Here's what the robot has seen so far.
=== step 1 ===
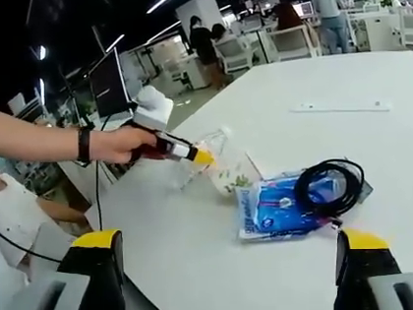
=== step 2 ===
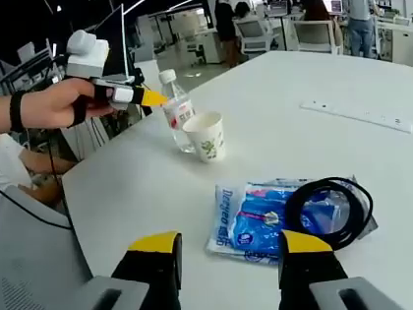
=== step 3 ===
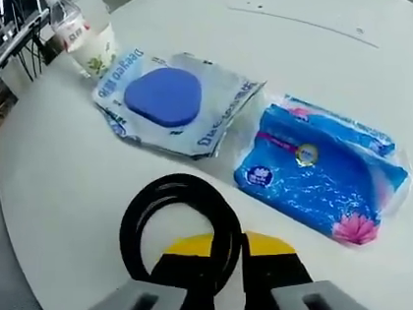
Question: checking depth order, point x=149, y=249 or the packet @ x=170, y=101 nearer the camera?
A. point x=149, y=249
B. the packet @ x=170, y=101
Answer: A. point x=149, y=249

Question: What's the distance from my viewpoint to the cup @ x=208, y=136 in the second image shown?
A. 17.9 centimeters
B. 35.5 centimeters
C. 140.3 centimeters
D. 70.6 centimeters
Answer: B. 35.5 centimeters

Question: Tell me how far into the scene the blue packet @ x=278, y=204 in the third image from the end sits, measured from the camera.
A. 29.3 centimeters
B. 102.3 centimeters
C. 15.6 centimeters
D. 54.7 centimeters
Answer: A. 29.3 centimeters

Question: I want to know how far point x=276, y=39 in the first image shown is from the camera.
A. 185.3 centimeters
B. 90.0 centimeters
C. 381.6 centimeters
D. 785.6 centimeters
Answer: A. 185.3 centimeters

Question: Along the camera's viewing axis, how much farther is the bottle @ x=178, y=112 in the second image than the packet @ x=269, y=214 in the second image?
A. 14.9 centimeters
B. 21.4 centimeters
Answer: A. 14.9 centimeters

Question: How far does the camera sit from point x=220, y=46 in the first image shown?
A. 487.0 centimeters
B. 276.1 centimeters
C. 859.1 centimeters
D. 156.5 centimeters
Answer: B. 276.1 centimeters

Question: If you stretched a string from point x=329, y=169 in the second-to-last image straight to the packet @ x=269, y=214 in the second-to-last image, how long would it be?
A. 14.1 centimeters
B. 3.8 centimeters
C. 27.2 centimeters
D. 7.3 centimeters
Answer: A. 14.1 centimeters

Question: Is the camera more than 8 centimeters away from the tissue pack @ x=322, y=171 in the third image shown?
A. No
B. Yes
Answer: B. Yes

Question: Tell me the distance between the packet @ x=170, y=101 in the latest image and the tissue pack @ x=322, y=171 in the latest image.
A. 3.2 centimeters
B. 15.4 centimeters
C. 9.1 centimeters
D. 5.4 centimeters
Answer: B. 15.4 centimeters

